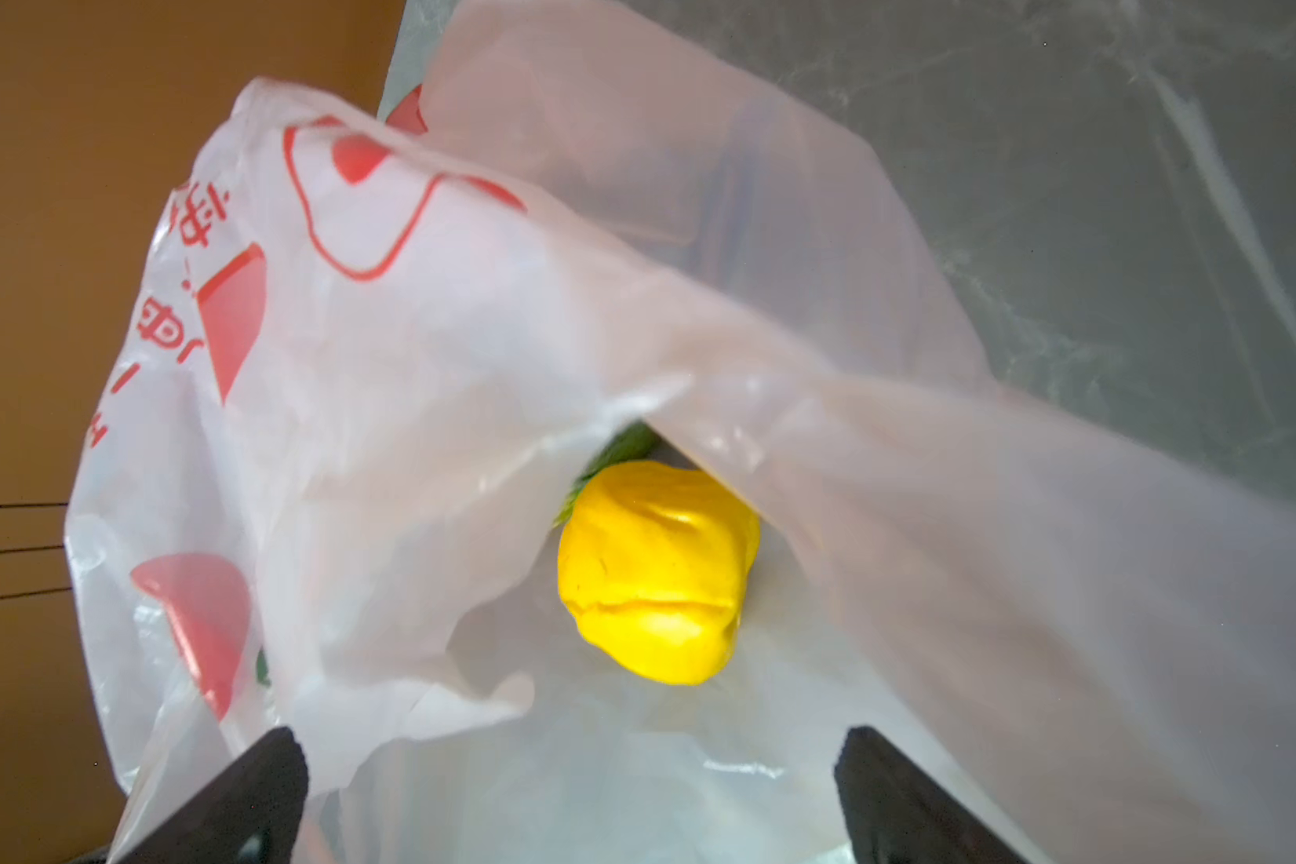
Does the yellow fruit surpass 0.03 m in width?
Yes.

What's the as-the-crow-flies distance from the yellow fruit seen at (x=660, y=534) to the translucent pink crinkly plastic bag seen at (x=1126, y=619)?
Approx. 0.135 m.

